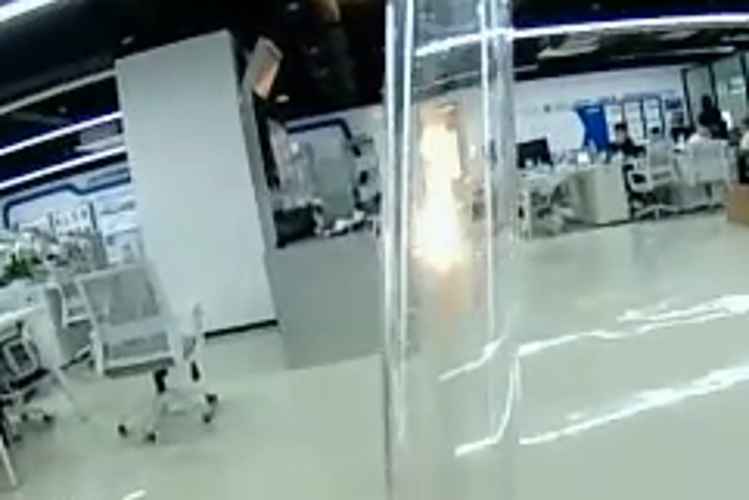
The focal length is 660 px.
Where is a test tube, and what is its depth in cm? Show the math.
Location: (452, 135)
Edge pixels: (386, 441), (513, 440)
Apparent span = √((513 - 386)² + (441 - 440)²) = 127 px
Actual span ≈ 1.9 cm
Depth = focal length × actual span / apparent span = 660 × 1.9 / 127 = 9.9 cm
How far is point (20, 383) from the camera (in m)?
3.346
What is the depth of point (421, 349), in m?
0.097
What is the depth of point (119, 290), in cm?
300.1
